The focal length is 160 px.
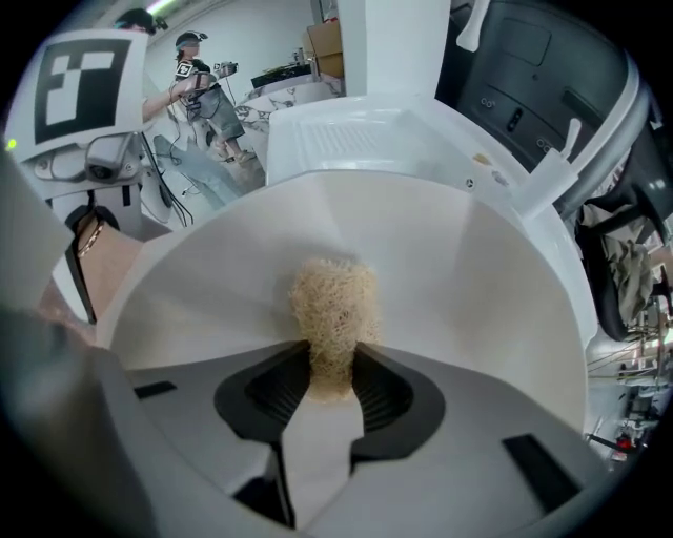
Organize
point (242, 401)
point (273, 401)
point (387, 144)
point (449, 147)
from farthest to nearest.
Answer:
point (387, 144)
point (449, 147)
point (273, 401)
point (242, 401)

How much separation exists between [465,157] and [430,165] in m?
0.079

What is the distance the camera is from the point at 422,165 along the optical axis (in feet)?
0.963

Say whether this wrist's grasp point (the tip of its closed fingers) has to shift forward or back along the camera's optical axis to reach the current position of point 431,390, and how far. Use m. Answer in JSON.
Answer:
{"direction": "back", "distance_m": 0.060}

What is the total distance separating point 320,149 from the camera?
269 mm

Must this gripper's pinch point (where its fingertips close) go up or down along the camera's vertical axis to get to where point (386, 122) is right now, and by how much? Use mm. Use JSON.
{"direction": "up", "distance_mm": 448}

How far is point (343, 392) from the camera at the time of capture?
100 mm

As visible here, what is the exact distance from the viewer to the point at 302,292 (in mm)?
102

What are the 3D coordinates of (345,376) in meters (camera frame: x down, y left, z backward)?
(0.078, -0.008, -0.098)

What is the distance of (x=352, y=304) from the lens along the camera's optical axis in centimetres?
9.5

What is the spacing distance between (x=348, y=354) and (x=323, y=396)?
4.6 centimetres

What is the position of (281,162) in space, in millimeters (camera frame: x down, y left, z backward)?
(-171, 88, -229)

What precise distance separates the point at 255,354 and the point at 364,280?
8.2 cm

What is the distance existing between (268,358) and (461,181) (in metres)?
0.400

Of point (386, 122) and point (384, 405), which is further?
point (386, 122)

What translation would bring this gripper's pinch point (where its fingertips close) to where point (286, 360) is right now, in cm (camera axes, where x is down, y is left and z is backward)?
(0.1, 2.0, 2.6)

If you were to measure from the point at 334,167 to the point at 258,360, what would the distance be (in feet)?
0.985

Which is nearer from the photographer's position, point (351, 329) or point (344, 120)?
point (351, 329)

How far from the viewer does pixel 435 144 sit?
27.2cm

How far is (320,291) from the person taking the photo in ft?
0.319

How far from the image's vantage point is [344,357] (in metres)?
0.095

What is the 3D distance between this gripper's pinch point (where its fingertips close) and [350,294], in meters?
0.041

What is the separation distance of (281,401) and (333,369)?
39mm

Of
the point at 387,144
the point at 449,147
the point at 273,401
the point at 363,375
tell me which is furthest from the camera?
the point at 387,144

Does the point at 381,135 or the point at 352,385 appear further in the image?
the point at 381,135

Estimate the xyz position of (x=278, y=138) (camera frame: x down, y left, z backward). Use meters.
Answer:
(-0.260, 0.115, -0.263)

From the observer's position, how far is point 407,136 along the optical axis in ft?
1.041
